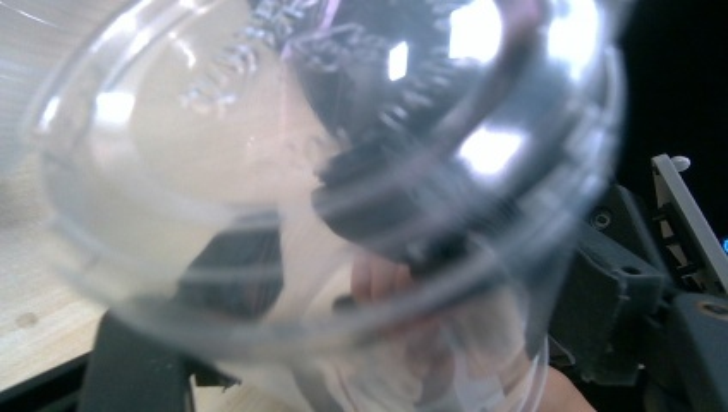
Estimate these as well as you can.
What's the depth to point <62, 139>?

19 centimetres

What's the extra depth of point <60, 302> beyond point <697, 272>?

4 centimetres

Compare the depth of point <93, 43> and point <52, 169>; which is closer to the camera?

Point <52, 169>

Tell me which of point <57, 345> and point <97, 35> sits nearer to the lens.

Point <57, 345>

